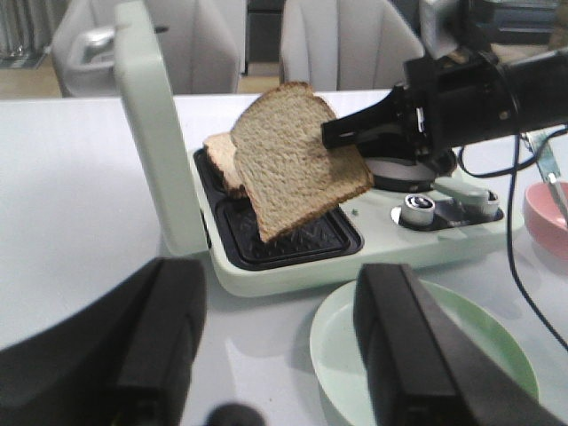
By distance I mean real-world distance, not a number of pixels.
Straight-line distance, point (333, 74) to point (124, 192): one hundred one centimetres.
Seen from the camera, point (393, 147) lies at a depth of thirty-six centimetres.
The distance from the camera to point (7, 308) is forty centimetres.
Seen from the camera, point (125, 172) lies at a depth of sixty-two centimetres.
